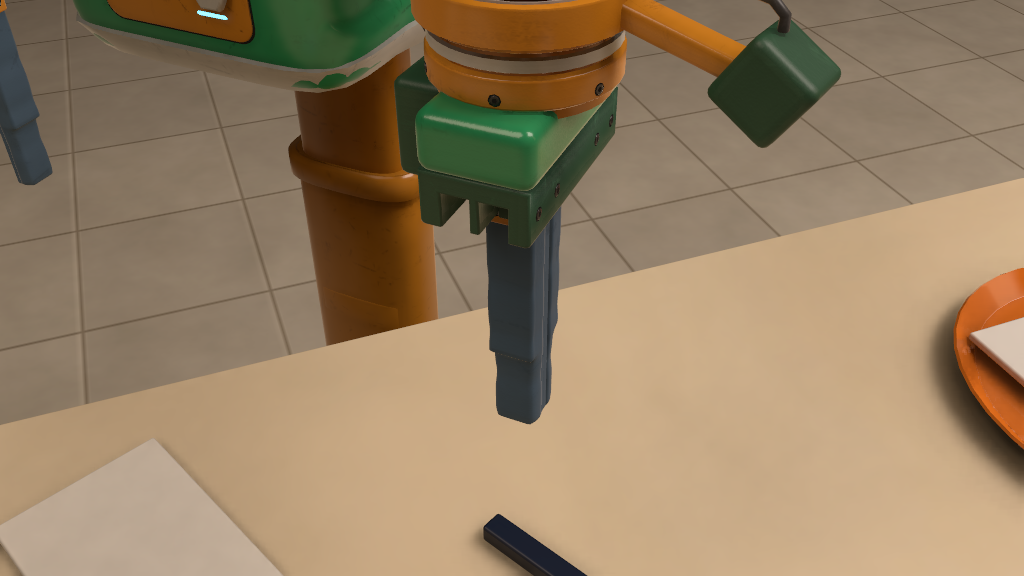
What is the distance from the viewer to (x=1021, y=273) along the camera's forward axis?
27.81 inches

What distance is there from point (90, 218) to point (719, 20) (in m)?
2.175

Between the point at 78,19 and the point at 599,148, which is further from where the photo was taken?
the point at 78,19

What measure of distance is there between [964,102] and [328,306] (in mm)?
2443

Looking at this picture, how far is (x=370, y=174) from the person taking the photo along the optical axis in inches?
37.90

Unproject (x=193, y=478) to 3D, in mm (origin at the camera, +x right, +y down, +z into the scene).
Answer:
(-191, 114, 571)

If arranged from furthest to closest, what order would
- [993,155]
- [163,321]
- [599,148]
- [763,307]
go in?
[993,155] > [163,321] > [763,307] > [599,148]

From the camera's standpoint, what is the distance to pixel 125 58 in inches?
121.28

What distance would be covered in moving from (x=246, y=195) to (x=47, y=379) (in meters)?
0.727

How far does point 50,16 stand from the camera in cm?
334.1

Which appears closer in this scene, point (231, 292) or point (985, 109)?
point (231, 292)

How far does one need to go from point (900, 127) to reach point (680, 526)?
251.1 centimetres

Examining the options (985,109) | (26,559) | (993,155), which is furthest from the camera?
(985,109)

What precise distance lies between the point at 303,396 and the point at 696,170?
2075mm

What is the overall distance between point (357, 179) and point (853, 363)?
525 mm

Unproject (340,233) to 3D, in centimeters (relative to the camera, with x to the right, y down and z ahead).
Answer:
(-18.6, -5.9, 103.0)

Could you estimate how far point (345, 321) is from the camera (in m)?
1.113

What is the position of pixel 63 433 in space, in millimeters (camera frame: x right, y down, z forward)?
(-282, 92, 598)

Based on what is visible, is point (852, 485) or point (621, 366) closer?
point (852, 485)

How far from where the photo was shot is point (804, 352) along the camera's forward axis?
662mm

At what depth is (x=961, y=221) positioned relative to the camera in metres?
0.789

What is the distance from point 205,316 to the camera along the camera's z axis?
2075 mm

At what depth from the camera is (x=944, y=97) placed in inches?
114.30
